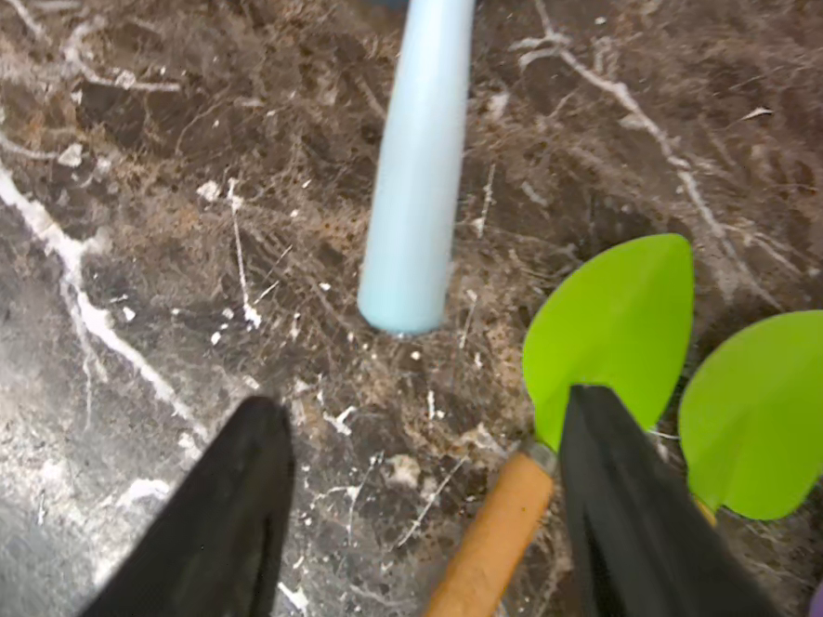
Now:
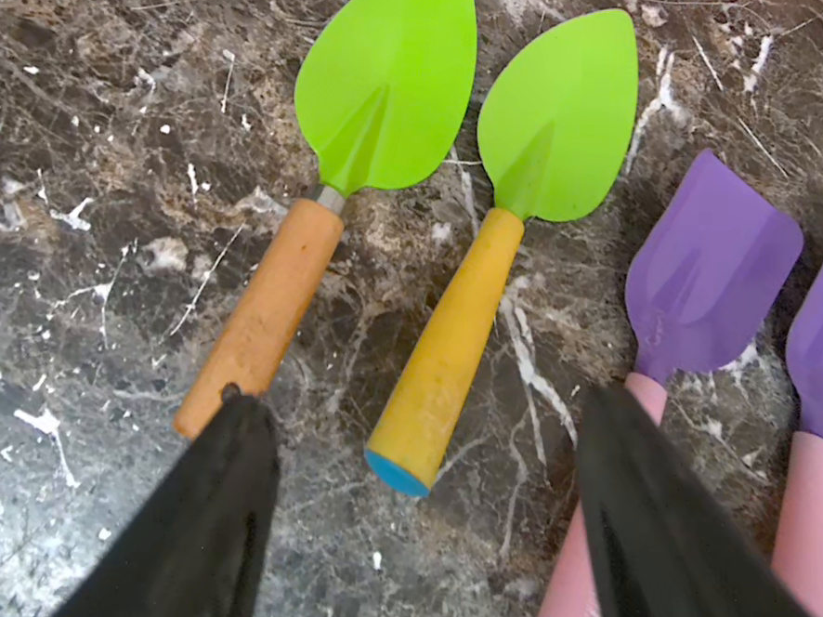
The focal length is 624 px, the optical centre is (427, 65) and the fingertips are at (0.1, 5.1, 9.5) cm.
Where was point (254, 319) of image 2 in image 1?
[478, 571]
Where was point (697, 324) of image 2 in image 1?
out of view
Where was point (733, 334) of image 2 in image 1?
out of view
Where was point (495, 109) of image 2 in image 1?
[700, 393]
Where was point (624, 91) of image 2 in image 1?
out of view
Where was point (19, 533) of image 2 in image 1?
out of view
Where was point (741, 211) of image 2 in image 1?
out of view
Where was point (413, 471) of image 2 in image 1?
out of view
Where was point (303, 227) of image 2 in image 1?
[523, 487]
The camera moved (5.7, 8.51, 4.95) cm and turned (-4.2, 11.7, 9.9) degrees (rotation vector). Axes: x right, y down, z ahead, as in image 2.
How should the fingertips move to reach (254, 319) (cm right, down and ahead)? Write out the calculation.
Match in image 1: (478, 571)
Lens distortion: small
Without the rotation = (478, 571) rotated by (4.2, -11.7, -9.9) degrees = (429, 491)
Parallax in x = 429 − 254 = 175 px
Pixels from centre = 429 − 427 = 2 px
Depth = (focal length × move right − pixels from centre × move ahead) ÷ parallax = (624 × 5.7 − 2 × 4.95) ÷ 175 = (3556.8 − 9.9) ÷ 175 = 3546.9 ÷ 175 = 20.3 cm
Right of the camera ≈ -5.7 cm
Down from the camera ≈ 7.7 cm
From the fingertips = (right, down, depth) − fingertips = (-5.7, 7.7, 20.3) − (0.1, 5.1, 9.5) = (-5.8, 2.6, 10.8) cm
Would the fingertips close on that exact spot? no
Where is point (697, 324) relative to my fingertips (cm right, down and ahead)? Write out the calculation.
Match in image 1: out of view, so can't triangulate
Depth by eye ≈ 28.4 cm
Right of the camera ≈ 12.3 cm
Down from the camera ≈ 11.0 cm
From the fingertips = (right, down, depth) − fingertips = (12.3, 11.0, 28.4) − (0.1, 5.1, 9.5) = (12.2, 5.9, 18.9) cm
Would the fingertips close on that exact spot? no
